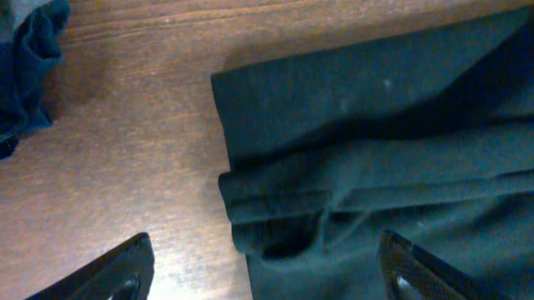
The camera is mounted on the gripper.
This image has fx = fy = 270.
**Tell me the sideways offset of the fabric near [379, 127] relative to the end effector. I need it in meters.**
0.056 meters right

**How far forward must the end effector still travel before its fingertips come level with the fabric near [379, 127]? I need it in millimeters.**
55 millimeters

